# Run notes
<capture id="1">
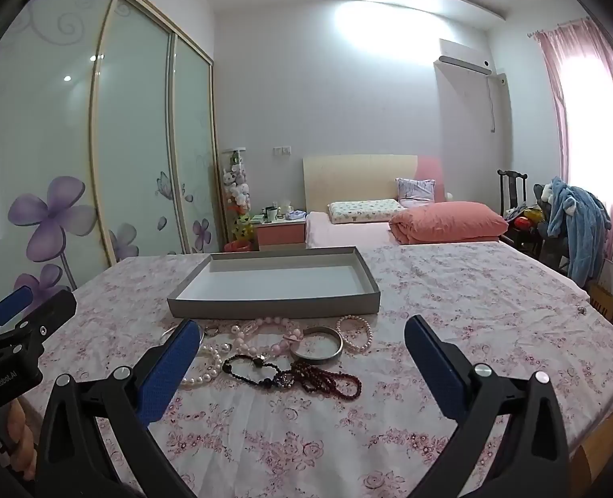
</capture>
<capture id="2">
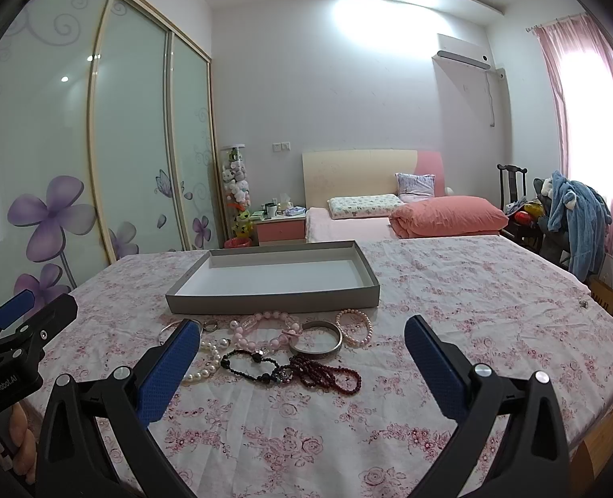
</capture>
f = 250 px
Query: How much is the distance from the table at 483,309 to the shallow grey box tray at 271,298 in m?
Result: approx. 0.31 meters
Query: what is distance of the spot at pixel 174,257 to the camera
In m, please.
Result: approx. 0.61 meters
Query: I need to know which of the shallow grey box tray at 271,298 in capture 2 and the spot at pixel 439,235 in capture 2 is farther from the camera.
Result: the spot at pixel 439,235 in capture 2
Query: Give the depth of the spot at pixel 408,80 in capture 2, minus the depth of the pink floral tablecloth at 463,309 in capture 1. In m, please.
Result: 1.70 meters
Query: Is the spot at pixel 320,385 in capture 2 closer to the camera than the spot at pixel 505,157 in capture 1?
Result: yes
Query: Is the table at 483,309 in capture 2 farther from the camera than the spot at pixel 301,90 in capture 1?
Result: no
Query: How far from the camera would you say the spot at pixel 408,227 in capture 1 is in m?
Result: approx. 1.37 meters
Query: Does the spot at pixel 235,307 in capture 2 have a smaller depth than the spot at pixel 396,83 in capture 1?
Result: yes
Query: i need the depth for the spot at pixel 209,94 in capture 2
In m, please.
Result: approx. 2.06 meters
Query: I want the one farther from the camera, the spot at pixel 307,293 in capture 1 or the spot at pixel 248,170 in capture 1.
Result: the spot at pixel 248,170 in capture 1
